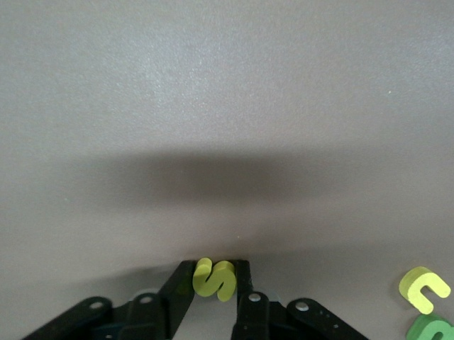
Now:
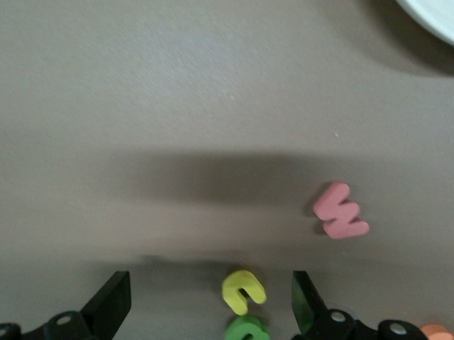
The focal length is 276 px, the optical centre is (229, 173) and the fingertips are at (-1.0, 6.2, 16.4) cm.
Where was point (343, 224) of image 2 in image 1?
out of view
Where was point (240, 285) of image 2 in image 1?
[424, 282]
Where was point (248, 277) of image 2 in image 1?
[428, 272]
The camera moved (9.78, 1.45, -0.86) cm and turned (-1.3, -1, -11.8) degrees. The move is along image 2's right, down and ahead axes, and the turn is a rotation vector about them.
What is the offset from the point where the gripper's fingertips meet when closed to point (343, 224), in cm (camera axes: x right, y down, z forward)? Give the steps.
Match in image 1: out of view, so can't triangulate
Depth ≈ 16.7 cm
Right of the camera = (x - centre x) · depth / focal length = (343 - 229) · 16.7 / 276 = 6.9 cm
Down from the camera = (y - centre y) · depth / focal length = (224 - 173) · 16.7 / 276 = 3.1 cm
From the fingertips = (right, down, depth) - fingertips = (6.9, 3.1, 16.7) - (-1.0, 6.2, 16.4) = (7.9, -3.1, 0.3) cm
If I closed now, would that point be between the fingertips? no
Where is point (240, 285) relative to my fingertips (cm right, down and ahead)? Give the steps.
Match in image 1: (424, 282)
Lens distortion: small
Without the rotation = (424, 282) rotated by (1.3, 1, 11.8) degrees = (403, 314)
Shift in x = 403 - 240 = 163 px
Pixels from centre = 403 - 229 = 174 px
Depth = (focal length · move right - pixels from centre · move ahead) / shift = (276 · 9.78 - 174 · (-0.86)) / 163 = (2699.28 - (-149.64)) / 163 = 2848.92 / 163 = 17.5 cm
Right of the camera = (x - centre x) · depth / focal length = (240 - 229) · 17.5 / 276 = 0.7 cm
Down from the camera = (y - centre y) · depth / focal length = (285 - 173) · 17.5 / 276 = 7.1 cm
From the fingertips = (right, down, depth) - fingertips = (0.7, 7.1, 17.5) - (-1.0, 6.2, 16.4) = (1.7, 0.9, 1.1) cm
If I closed now, would that point be between the fingertips? maybe
